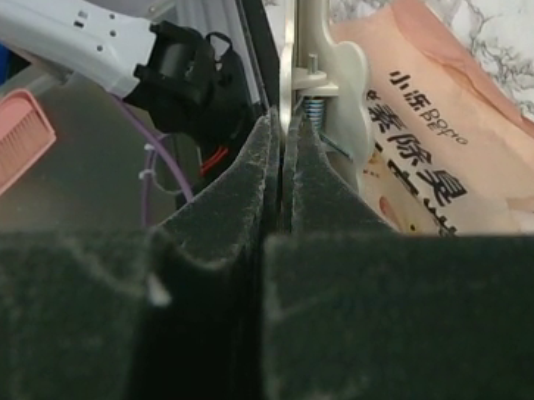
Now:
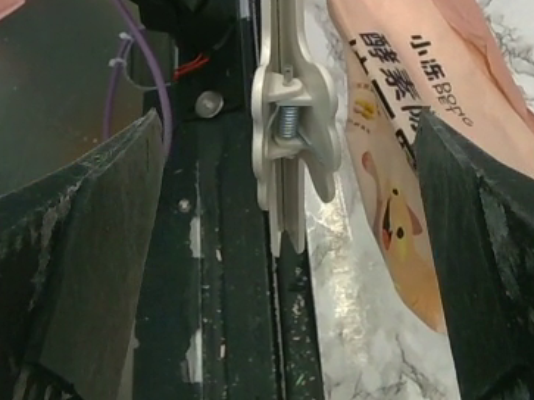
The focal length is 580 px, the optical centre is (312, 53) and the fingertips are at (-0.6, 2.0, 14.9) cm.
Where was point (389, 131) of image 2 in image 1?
[385, 167]
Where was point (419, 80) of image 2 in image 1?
[405, 112]
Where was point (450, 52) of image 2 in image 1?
[431, 79]
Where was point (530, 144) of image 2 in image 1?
[533, 150]
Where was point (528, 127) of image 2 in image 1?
[527, 133]
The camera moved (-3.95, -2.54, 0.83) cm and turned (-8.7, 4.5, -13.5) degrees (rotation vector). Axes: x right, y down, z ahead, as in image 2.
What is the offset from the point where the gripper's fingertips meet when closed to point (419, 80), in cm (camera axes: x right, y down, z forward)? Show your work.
In image 1: (405, 112)
Lens distortion: small
Corrected for the turn = (405, 112) rotated by (8.7, -4.5, 13.5) degrees = (353, 39)
Disparity in x = 353 - 419 = -66 px
Pixels from centre = 353 - 312 = 41 px
Depth = (focal length * move right - pixels from centre * move ahead) / disparity = (580 * (-3.95) - 41 * 0.83) / (-66) = (-2291 - 34.03) / (-66) = -2325.03 / (-66) = 35.2 cm
Right of the camera = (x - centre x) * depth / focal length = (419 - 312) * 35.2 / 580 = 6.5 cm
Down from the camera = (y - centre y) * depth / focal length = (80 - 53) * 35.2 / 580 = 1.6 cm
From the fingertips = (right, down, depth) - fingertips = (6.5, 1.6, 35.2) - (-0.6, 2.0, 14.9) = (7.1, -0.4, 20.3) cm
Would closing now pinch that exact spot? no
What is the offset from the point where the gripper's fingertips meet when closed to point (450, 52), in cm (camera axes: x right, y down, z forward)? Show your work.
In image 1: (431, 79)
Lens distortion: small
Corrected for the turn = (431, 79) rotated by (8.7, -4.5, 13.5) degrees = (386, 13)
Disparity in x = 386 - 450 = -64 px
Pixels from centre = 386 - 312 = 74 px
Depth = (focal length * move right - pixels from centre * move ahead) / disparity = (580 * (-3.95) - 74 * 0.83) / (-64) = (-2291 - 61.42) / (-64) = -2352.42 / (-64) = 36.8 cm
Right of the camera = (x - centre x) * depth / focal length = (450 - 312) * 36.8 / 580 = 8.8 cm
Down from the camera = (y - centre y) * depth / focal length = (52 - 53) * 36.8 / 580 = -0.1 cm
From the fingertips = (right, down, depth) - fingertips = (8.8, -0.1, 36.8) - (-0.6, 2.0, 14.9) = (9.4, -2.1, 21.9) cm
Would closing now pinch that exact spot? no
